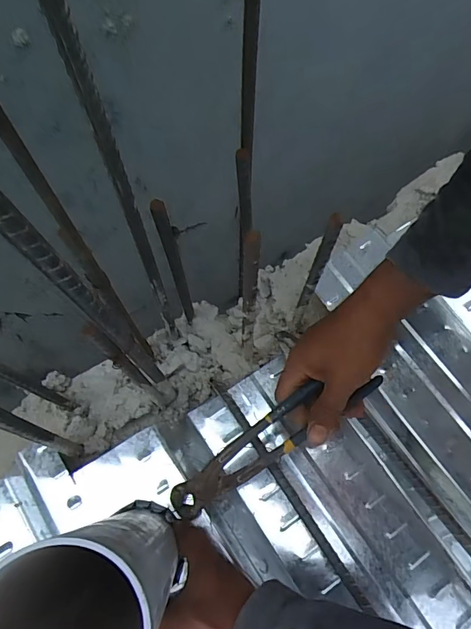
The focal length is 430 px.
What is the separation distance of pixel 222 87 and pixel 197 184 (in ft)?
1.170

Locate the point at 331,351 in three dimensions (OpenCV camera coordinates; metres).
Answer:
(0.080, 0.031, 0.350)

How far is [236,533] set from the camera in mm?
412

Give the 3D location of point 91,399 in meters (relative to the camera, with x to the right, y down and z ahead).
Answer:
(-0.168, 0.101, 0.510)

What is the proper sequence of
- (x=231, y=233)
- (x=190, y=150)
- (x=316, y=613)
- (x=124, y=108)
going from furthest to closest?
(x=231, y=233), (x=190, y=150), (x=124, y=108), (x=316, y=613)

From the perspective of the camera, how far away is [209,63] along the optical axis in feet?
4.041

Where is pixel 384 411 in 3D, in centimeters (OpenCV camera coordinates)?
(16.0, 10.4, 44.4)

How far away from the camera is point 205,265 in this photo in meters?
1.921

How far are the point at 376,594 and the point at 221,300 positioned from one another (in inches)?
67.79

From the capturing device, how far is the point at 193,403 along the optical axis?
50.5 centimetres

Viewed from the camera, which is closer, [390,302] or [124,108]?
[390,302]

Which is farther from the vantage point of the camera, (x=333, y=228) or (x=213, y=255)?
(x=213, y=255)

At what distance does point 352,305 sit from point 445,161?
15.29 inches

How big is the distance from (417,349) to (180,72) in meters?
1.104

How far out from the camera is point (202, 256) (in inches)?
73.91

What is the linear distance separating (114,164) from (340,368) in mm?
224

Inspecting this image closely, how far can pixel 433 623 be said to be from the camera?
1.274 ft

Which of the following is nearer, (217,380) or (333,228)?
(333,228)

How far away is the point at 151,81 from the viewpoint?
1225mm

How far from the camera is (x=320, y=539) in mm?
395

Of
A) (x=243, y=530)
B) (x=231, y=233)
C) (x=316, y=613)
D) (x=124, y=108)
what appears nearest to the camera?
(x=316, y=613)

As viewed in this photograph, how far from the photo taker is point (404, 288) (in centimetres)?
33.6

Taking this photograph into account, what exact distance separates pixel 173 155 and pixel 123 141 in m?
0.182
